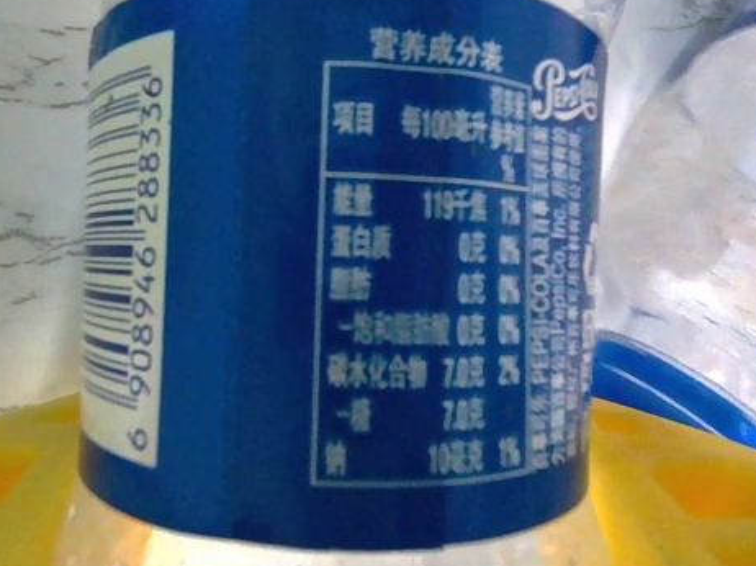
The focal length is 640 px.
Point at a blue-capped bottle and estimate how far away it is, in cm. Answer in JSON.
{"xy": [347, 80], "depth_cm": 5.7}
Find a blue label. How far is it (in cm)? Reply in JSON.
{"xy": [370, 363], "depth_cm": 5.6}
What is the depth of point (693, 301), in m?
0.13
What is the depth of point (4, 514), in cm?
6.1
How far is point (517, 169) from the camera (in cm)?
6.1
